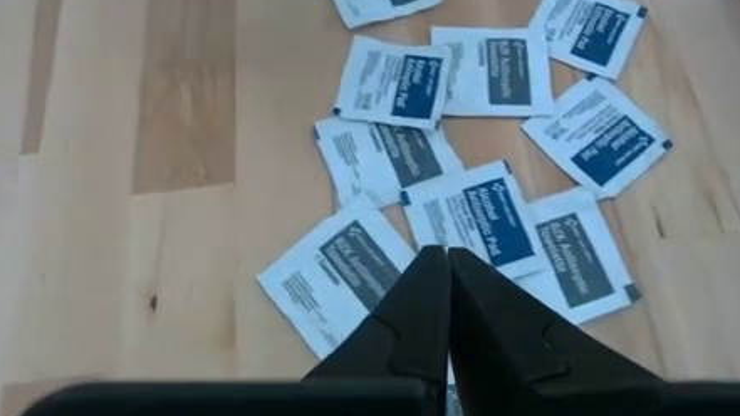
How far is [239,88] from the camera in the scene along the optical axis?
0.26 meters

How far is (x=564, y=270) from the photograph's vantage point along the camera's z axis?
8.75 inches

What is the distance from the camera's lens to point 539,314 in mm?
75

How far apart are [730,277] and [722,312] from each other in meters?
0.02

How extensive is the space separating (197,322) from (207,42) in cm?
13.6

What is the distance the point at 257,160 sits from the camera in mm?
246

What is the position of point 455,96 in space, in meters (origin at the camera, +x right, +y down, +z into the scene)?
(0.040, -0.053, 0.253)

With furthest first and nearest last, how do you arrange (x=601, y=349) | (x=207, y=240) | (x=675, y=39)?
(x=675, y=39)
(x=207, y=240)
(x=601, y=349)

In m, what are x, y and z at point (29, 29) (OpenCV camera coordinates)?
(-0.172, -0.091, 0.277)

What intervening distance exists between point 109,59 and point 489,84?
185mm

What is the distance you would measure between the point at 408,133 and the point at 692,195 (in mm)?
128

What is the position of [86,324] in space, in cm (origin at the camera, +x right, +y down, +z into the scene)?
(-11.3, 4.6, 22.5)

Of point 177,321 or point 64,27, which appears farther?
point 64,27

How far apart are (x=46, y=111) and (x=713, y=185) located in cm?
30.8

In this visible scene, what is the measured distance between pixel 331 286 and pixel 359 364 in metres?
0.16

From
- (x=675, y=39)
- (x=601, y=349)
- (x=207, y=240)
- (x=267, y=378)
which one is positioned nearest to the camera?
(x=601, y=349)

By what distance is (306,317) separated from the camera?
220 mm

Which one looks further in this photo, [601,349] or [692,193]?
[692,193]

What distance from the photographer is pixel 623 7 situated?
0.881ft

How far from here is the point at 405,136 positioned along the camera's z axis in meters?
0.25

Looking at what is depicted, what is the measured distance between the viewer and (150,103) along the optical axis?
0.26 m

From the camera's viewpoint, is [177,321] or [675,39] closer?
[177,321]

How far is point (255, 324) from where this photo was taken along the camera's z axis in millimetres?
222
